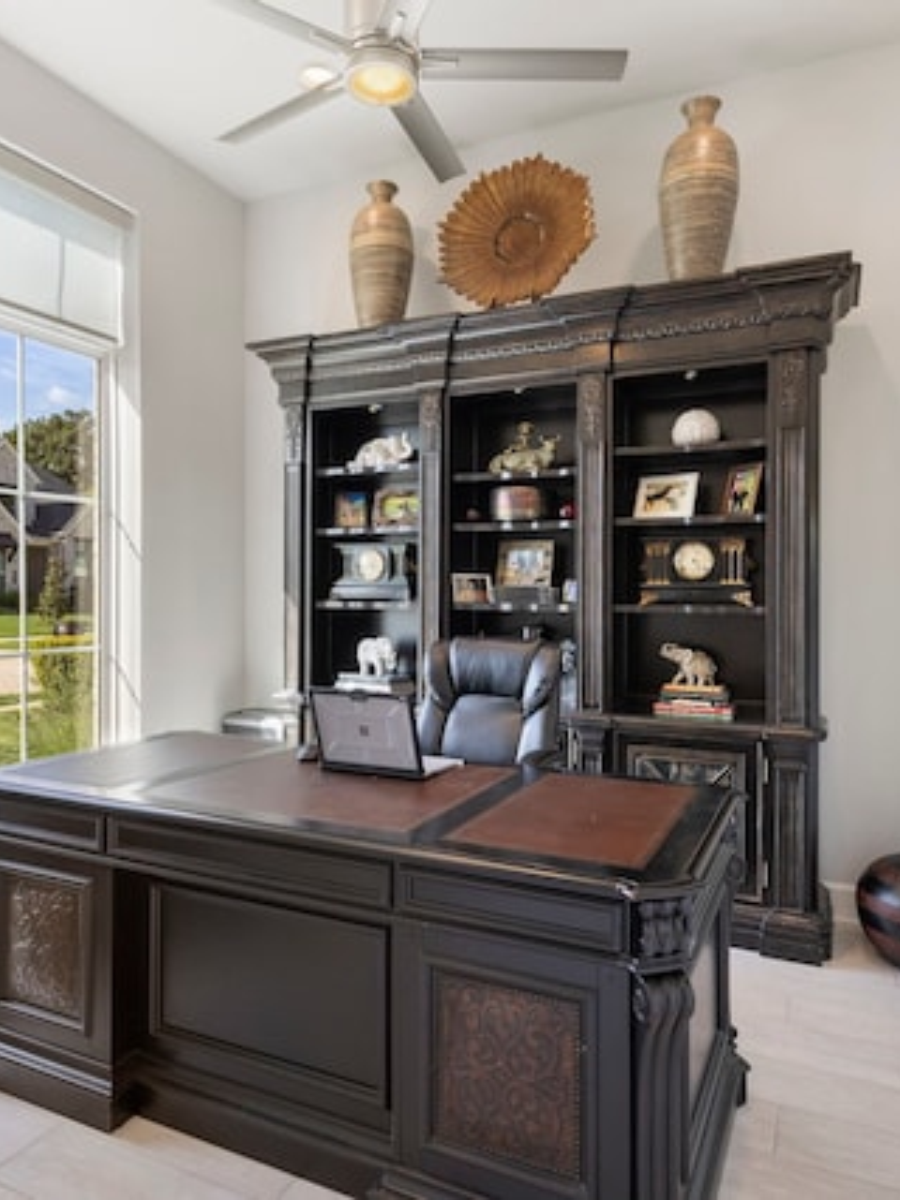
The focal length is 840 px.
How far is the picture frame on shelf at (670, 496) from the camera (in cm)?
357.4
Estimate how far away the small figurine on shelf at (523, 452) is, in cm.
387.3
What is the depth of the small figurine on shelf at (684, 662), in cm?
350.0
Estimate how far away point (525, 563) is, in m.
3.96
